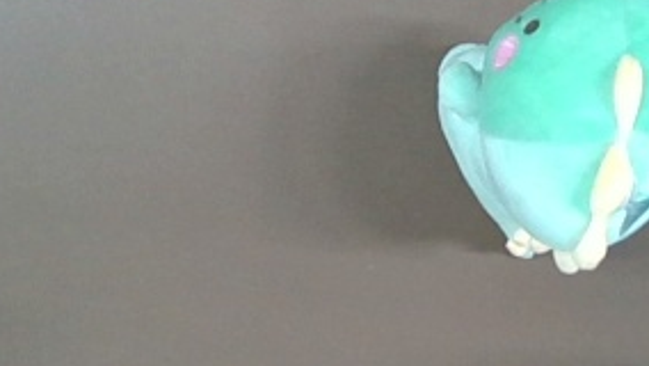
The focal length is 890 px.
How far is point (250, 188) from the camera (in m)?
0.557
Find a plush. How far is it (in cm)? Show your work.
Pixel: (574, 117)
Endpoints: (525, 11), (645, 224)
Apparent size = sqrt((645 - 525)^2 + (224 - 11)^2) = 244 px
Real size: about 10.9 cm
Depth = focal length * real size / apparent size = 890 * 10.9 / 244 = 39.8 cm
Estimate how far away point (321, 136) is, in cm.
55.2
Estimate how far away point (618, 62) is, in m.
0.370
